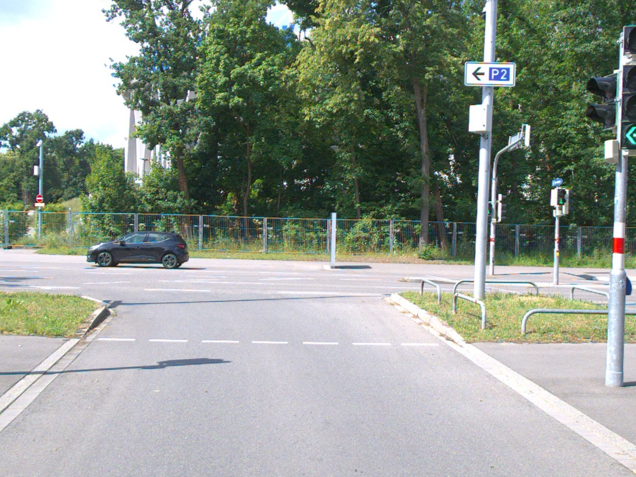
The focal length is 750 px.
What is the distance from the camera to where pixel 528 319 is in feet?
40.2

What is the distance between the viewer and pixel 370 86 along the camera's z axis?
4268 centimetres

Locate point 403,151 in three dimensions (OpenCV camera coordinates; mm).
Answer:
(5184, -5018, 45774)

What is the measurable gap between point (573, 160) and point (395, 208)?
57.1ft

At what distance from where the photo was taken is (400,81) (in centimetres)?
4034

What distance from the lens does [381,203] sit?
43.5 meters

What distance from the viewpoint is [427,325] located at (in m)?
12.2

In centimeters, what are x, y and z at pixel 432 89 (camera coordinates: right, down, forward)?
(672, -832, 4416)

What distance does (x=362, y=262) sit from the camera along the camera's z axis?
37.4 m

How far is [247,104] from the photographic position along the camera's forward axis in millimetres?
44500

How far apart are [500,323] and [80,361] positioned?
6293mm

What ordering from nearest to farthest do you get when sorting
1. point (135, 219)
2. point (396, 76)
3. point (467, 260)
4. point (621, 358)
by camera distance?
point (621, 358) < point (396, 76) < point (467, 260) < point (135, 219)

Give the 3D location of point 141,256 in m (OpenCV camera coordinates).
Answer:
(-7.08, 0.68, 30.30)

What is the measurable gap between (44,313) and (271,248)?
3036 centimetres

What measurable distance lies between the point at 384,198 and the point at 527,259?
9.28 metres

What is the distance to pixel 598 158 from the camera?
137ft

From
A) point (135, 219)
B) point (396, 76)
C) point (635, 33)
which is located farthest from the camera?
point (135, 219)

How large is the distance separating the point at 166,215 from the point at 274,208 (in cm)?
731

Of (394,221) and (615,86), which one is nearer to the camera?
(615,86)

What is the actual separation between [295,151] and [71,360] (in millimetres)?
33923

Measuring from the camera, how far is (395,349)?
982 cm

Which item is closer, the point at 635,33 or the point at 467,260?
the point at 635,33

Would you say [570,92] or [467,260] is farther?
[570,92]
